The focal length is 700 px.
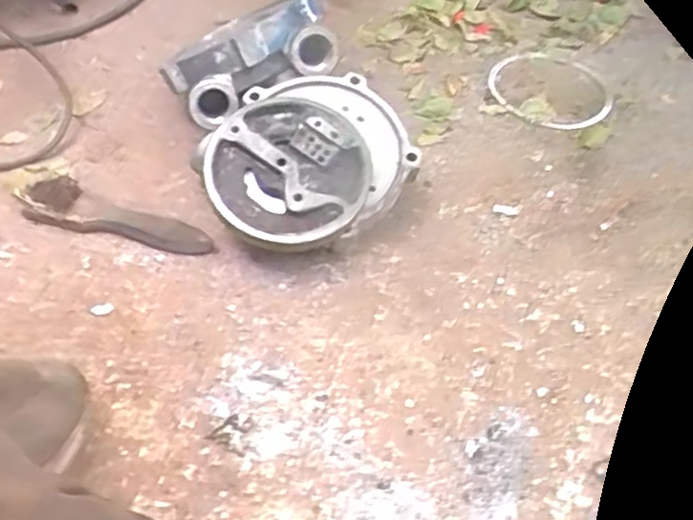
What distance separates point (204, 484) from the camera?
52.6cm

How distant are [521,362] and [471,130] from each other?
12.03 inches

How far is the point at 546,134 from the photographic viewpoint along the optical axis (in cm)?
79.8

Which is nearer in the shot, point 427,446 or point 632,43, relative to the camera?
point 427,446

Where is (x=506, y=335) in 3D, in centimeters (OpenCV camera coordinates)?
(14.2, 6.8, 62.4)

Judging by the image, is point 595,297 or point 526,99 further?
point 526,99

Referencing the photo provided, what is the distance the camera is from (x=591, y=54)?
0.892 m

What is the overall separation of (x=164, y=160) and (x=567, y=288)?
1.410 ft

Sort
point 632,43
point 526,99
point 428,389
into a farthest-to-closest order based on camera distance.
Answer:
point 632,43
point 526,99
point 428,389

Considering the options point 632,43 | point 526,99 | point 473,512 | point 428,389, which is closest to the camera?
point 473,512

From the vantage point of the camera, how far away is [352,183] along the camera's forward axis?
2.078 ft

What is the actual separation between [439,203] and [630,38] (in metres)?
0.411

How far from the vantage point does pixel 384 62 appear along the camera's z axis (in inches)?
35.05

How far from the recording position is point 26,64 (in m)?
0.806

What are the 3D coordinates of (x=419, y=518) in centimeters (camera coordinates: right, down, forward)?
(5.4, 19.1, 51.7)

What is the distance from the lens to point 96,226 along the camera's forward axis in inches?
26.55

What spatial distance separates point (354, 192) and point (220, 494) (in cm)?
27.6

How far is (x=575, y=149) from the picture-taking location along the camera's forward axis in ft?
2.565

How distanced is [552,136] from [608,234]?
151 mm

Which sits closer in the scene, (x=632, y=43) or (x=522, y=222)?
(x=522, y=222)

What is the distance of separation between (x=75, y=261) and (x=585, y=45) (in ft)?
2.213

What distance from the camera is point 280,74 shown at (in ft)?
2.291

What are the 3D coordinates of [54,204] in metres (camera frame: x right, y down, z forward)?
(-0.276, -0.053, 0.662)
